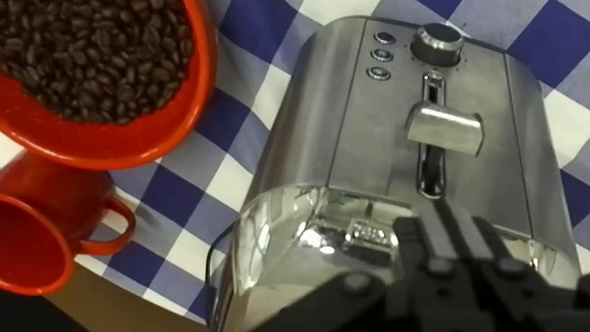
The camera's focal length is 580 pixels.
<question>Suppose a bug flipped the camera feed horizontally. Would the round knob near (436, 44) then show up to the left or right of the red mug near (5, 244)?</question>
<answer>Left.</answer>
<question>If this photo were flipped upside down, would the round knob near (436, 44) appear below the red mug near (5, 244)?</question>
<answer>Yes.</answer>
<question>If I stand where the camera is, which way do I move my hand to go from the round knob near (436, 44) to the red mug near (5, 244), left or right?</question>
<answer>Left.</answer>
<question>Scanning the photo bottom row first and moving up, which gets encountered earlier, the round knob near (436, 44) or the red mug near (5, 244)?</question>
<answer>The red mug.</answer>
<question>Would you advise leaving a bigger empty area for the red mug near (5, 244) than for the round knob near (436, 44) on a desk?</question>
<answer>Yes.</answer>
